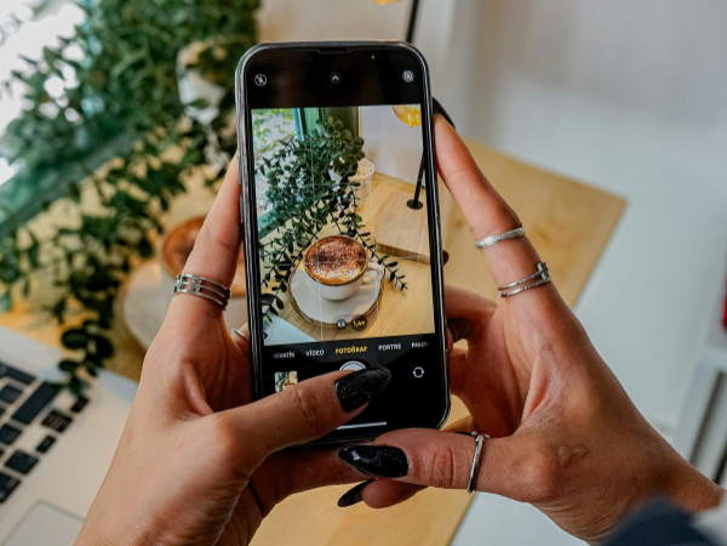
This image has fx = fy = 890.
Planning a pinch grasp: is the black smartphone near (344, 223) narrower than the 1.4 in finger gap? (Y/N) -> N
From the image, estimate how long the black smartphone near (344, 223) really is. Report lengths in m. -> Looks like 0.147 m.
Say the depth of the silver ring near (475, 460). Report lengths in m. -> 0.299 m or so.
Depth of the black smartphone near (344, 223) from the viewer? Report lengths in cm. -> 33.4 cm or so.
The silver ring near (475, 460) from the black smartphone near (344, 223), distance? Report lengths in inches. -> Just about 3.9 in.
